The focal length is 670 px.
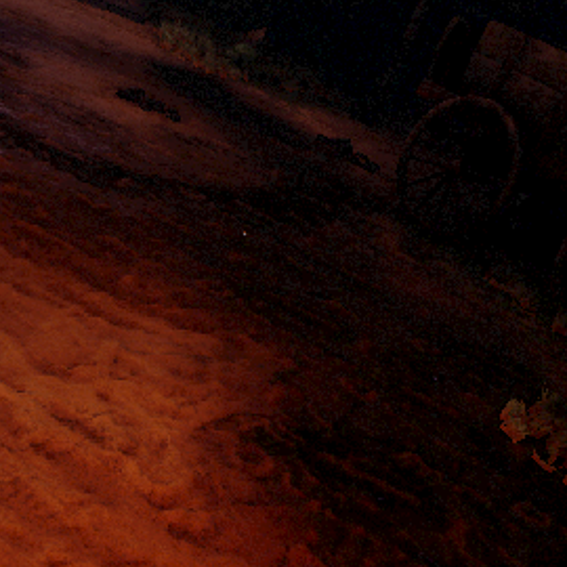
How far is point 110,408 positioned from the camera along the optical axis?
8.10ft

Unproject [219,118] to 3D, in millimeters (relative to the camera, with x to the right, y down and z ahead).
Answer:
(-690, -1579, 7294)

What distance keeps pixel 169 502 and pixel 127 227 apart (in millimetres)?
2196

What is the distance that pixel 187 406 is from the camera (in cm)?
270

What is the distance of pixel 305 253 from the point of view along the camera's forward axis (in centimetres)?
487

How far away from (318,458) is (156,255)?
1.66 m

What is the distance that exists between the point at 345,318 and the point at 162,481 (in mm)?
2164

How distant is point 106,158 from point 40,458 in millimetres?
3207

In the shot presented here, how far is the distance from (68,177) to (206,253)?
1.02m

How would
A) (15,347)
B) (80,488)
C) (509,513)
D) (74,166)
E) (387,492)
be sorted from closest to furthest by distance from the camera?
(80,488)
(15,347)
(387,492)
(509,513)
(74,166)

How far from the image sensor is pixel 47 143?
4706 mm

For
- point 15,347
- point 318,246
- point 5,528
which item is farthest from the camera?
point 318,246

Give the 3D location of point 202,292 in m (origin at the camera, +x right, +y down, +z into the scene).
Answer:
(-0.45, 0.07, 3.71)

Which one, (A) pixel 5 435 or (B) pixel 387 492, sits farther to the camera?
(B) pixel 387 492

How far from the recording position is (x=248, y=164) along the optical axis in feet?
20.6

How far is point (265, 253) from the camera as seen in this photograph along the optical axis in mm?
4580

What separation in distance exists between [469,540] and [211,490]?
113 cm

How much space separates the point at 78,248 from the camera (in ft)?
11.7

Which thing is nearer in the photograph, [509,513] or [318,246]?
[509,513]

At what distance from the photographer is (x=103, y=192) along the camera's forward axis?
436 centimetres

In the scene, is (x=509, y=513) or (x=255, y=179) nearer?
(x=509, y=513)

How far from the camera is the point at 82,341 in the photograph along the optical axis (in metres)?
2.83

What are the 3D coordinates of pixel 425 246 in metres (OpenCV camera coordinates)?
(1.20, -0.25, 6.25)
